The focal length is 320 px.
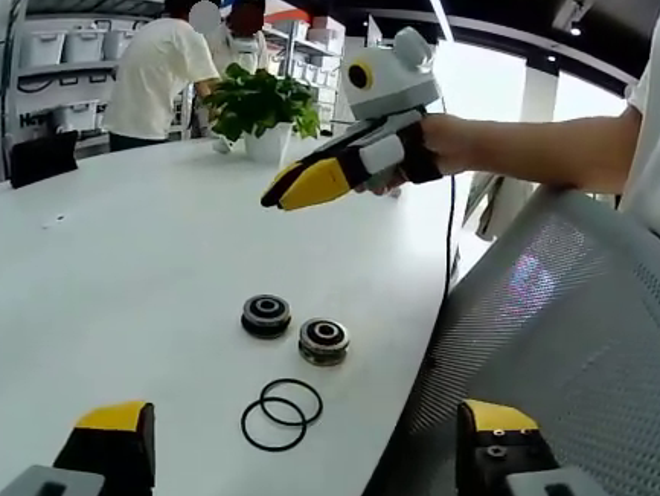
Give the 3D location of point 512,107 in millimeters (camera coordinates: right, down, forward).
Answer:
(3330, -2569, 4770)

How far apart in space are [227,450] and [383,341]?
0.565 ft

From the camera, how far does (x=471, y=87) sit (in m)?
4.969

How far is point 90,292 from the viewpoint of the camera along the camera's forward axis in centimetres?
27.2

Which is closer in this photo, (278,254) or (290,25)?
(278,254)

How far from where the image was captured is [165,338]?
24.3 centimetres

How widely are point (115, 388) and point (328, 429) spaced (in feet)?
0.522

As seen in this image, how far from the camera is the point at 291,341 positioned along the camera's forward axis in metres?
0.270

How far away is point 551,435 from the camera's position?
124 millimetres

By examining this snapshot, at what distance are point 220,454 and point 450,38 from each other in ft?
21.137

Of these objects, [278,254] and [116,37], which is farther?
[116,37]

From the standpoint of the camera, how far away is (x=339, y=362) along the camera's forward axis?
0.832 feet

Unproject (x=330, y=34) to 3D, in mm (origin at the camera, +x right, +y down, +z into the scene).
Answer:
(32, -3337, 4235)

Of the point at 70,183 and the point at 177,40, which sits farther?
the point at 177,40

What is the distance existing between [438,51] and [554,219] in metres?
6.266

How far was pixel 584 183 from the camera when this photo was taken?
262mm

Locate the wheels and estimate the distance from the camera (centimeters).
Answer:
[267, 315], 26.9 centimeters

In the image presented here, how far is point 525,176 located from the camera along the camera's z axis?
29.1cm
